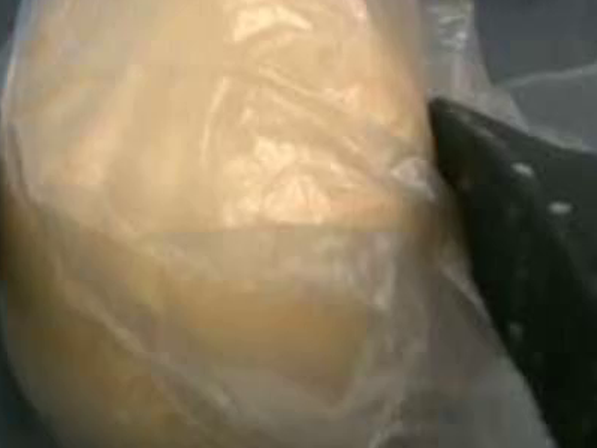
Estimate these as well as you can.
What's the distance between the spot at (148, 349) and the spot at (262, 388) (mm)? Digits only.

15

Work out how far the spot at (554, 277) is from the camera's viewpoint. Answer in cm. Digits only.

10.6

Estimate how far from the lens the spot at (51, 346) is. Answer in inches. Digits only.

4.0

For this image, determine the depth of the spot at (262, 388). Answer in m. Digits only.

0.095

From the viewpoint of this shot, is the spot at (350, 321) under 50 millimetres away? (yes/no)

no

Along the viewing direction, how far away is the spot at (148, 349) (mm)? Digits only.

94

